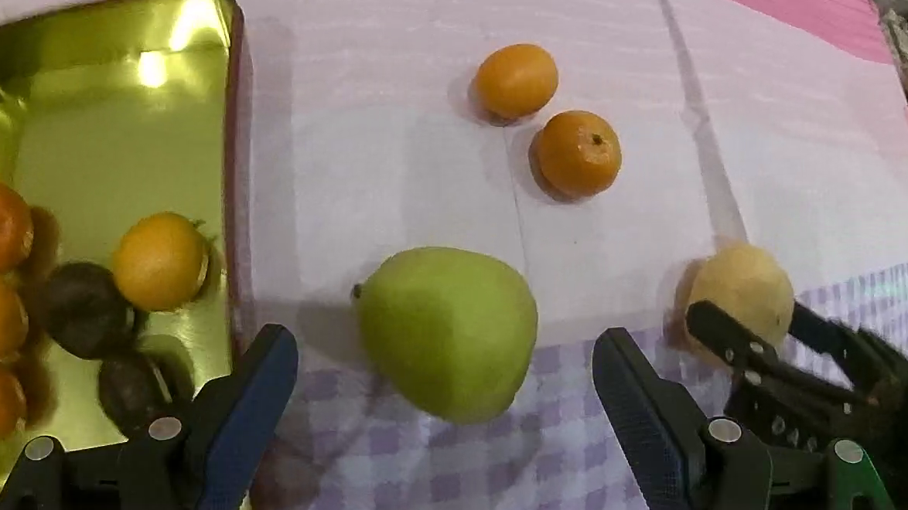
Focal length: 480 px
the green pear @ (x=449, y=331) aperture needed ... 7 centimetres.
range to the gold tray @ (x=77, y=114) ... 19 centimetres.
